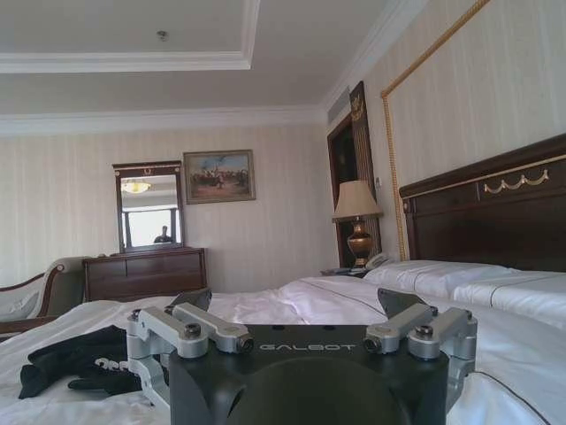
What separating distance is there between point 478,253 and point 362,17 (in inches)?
74.95

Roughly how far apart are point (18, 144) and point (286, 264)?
3.166m

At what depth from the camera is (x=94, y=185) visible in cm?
372.1

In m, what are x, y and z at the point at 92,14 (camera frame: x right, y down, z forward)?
(-1.312, -1.405, 2.401)

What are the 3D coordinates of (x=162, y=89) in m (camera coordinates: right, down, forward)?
(-1.149, -1.226, 3.376)

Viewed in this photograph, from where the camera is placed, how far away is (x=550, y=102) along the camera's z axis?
1.363 meters

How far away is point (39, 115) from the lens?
3.620 meters

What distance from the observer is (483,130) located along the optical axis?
1710mm

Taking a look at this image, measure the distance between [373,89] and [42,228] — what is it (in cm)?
355.4

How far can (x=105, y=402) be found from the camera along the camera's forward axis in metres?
0.648

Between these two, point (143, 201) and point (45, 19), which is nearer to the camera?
point (45, 19)

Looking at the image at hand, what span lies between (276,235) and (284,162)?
0.859 meters

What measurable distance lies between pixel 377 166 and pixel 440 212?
96.4 cm

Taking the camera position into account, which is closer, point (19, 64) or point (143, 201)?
point (19, 64)

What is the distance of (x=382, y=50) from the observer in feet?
8.861

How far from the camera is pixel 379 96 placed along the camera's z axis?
274.9 cm

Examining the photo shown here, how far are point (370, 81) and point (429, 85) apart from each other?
2.958 feet

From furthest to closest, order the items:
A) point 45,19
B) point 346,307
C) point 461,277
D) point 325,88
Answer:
point 325,88
point 45,19
point 461,277
point 346,307

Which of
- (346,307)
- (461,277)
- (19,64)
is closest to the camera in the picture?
(346,307)

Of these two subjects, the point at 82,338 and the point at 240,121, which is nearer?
the point at 82,338

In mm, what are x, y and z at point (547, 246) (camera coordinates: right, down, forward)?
(1070, 126, 1370)

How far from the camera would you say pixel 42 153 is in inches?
144.48

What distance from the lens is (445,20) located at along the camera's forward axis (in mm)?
1942
